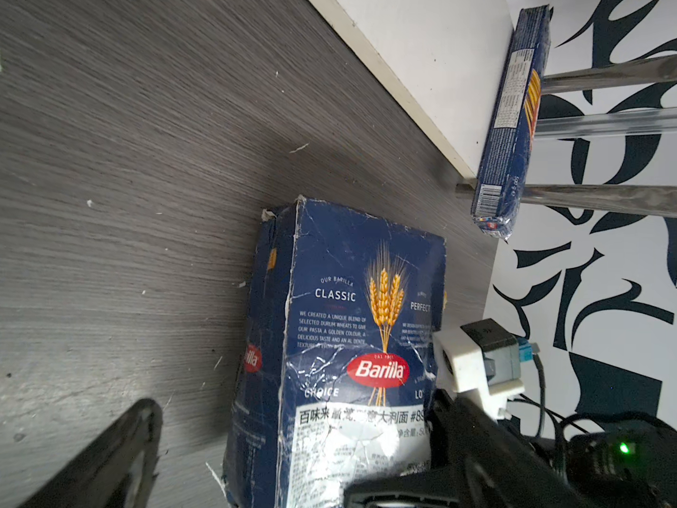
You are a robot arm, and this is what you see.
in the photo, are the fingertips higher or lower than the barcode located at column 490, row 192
lower

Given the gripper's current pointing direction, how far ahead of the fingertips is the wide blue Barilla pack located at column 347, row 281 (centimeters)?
11.0

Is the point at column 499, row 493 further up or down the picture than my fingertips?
down

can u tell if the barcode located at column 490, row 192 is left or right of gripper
right

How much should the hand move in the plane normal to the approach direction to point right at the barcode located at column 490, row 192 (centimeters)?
23.7 to the right; 4.3 down

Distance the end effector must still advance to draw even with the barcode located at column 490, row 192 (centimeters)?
31.2

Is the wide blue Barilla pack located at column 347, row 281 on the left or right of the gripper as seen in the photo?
right

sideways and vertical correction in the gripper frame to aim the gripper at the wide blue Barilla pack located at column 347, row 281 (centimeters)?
3.2 to the right; 2.8 down

